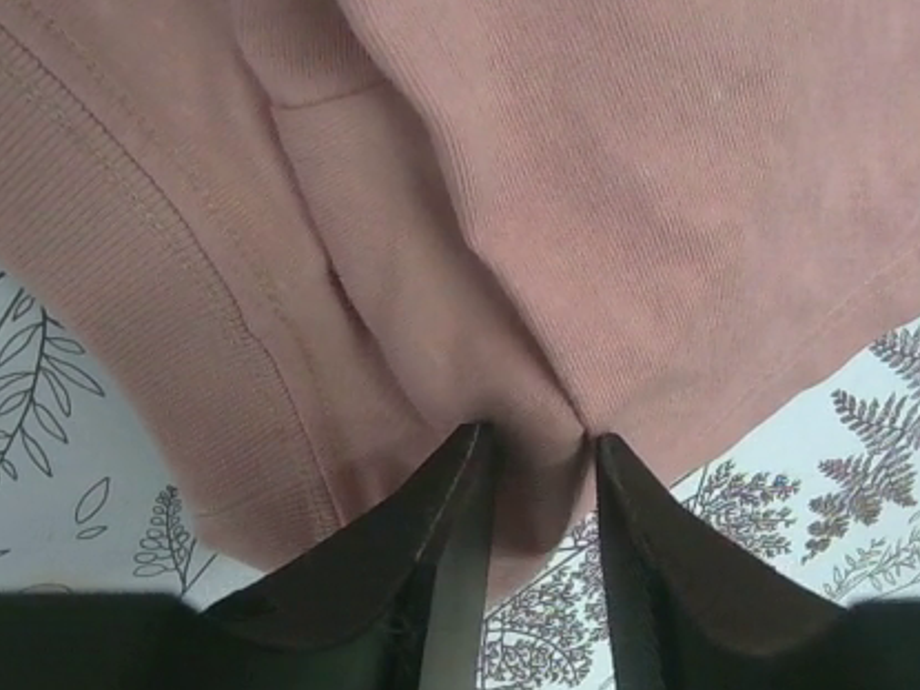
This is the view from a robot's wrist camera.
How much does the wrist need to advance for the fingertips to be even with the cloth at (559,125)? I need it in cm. 1.6cm
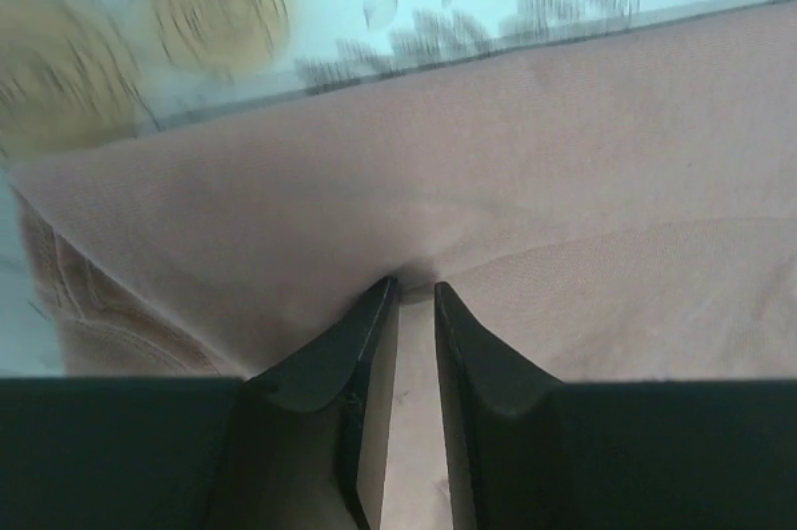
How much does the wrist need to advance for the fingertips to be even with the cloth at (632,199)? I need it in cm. 2.8cm
